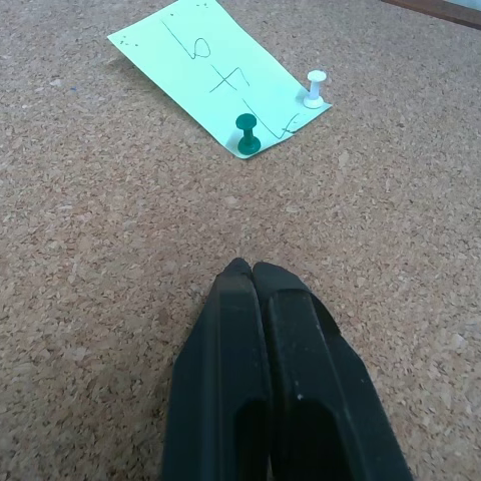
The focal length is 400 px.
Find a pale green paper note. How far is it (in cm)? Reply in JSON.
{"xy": [190, 47], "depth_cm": 15.5}
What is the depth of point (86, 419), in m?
0.083
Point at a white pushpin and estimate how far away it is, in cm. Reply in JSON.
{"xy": [317, 77], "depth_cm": 14.4}
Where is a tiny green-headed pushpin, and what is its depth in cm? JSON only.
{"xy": [246, 122], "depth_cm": 12.5}
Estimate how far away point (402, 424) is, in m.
0.089
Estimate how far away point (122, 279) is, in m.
0.103
